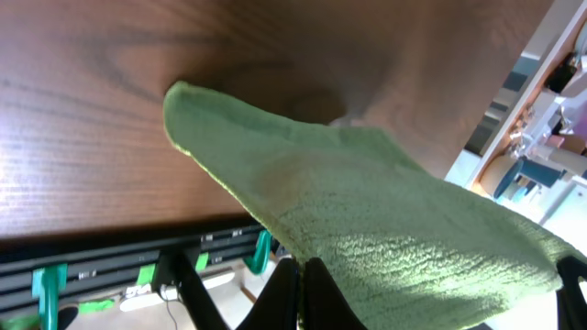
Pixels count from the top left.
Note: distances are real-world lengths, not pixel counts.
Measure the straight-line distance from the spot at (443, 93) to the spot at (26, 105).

Looks like 62.4 cm.

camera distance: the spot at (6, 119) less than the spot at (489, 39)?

yes

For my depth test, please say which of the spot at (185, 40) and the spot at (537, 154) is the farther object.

Probably the spot at (537, 154).

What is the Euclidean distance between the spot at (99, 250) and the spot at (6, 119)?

The distance is about 13.0 cm.

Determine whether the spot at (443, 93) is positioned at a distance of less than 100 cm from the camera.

yes

